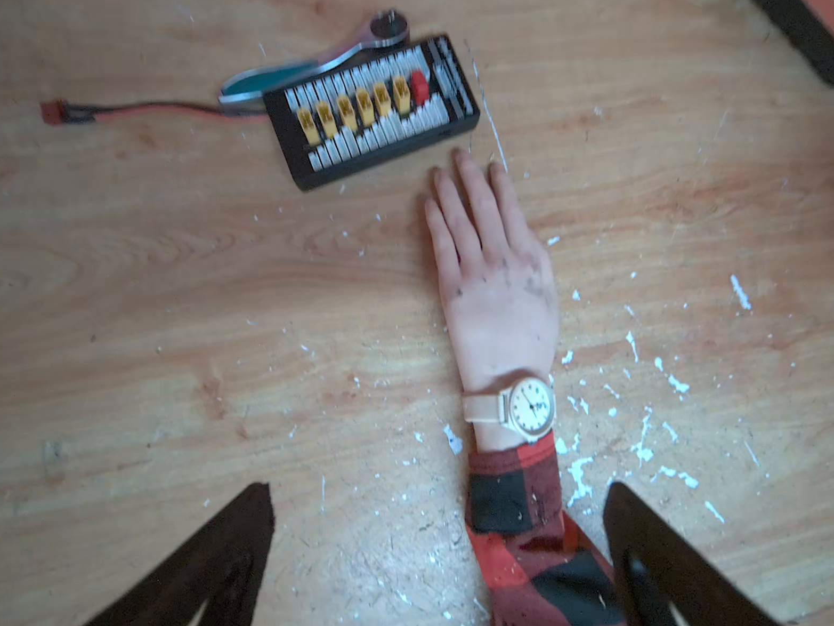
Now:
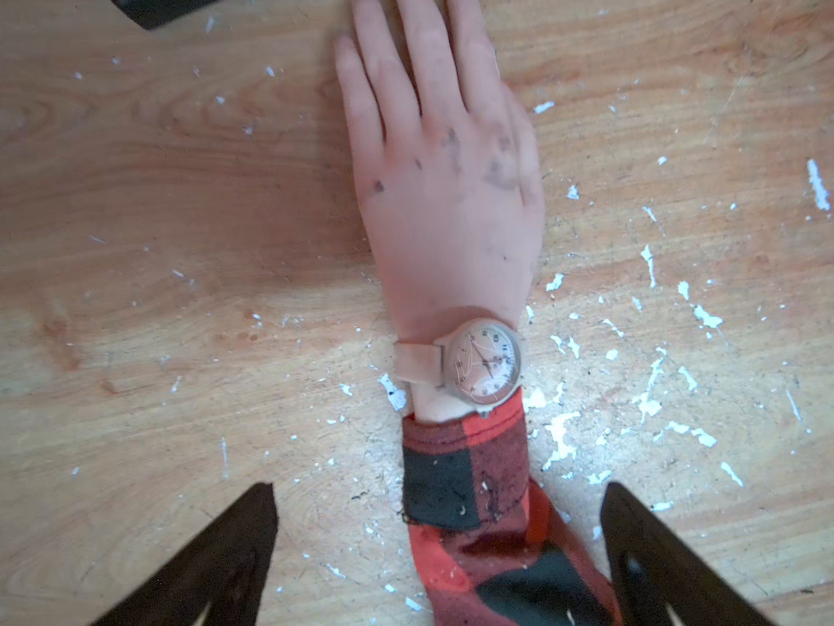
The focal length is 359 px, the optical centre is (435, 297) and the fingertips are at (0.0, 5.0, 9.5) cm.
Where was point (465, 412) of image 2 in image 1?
[519, 442]
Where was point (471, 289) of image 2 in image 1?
[519, 358]
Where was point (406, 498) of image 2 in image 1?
[472, 517]
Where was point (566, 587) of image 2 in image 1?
[597, 579]
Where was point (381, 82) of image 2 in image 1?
[457, 230]
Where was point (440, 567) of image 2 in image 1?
[503, 565]
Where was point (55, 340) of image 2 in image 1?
[210, 396]
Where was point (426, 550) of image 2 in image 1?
[491, 553]
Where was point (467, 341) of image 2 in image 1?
[520, 392]
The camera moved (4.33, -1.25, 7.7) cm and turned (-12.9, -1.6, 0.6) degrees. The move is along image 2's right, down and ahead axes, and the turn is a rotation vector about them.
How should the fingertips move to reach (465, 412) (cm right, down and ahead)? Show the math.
Same point in image 1: (519, 442)
Lens distortion: small
Without the rotation = (519, 442) rotated by (12.9, 1.6, -0.6) degrees = (525, 354)
Shift in x = 525 − 465 = 60 px
Pixels from centre = 525 − 435 = 90 px
Depth = (focal length × move right − pixels from centre × move ahead) / shift = (359 × 4.33 − 90 × 7.7) / 60 = (1554.47 − 693) / 60 = 861.47 / 60 = 14.4 cm
Right of the camera ≈ 1.2 cm
Down from the camera ≈ 4.3 cm
Offset = (right, down, depth) − fingertips = (1.2, 4.3, 14.4) − (0.0, 5.0, 9.5) = (1.2, -0.7, 4.9) cm
Would the fingertips close on that exact spot? no
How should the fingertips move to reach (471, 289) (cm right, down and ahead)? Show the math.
Same point in image 1: (519, 358)
Lens distortion: small
Without the rotation = (519, 358) rotated by (12.9, 1.6, -0.6) degrees = (529, 276)
Shift in x = 529 − 471 = 58 px
Pixels from centre = 529 − 435 = 94 px
Depth = (focal length × move right − pixels from centre × move ahead) / shift = (359 × 4.33 − 94 × 7.7) / 58 = (1554.47 − 723.8) / 58 = 830.67 / 58 = 14.3 cm
Right of the camera = (x − centre x) × depth / focal length = (471 − 435) × 14.3 / 359 = 1.4 cm
Down from the camera = (y − centre y) × depth / focal length = (289 − 297) × 14.3 / 359 = -0.3 cm
Offset = (right, down, depth) − fingertips = (1.4, -0.3, 14.3) − (0.0, 5.0, 9.5) = (1.4, -5.3, 4.8) cm
Would the fingertips close on that exact spot? no
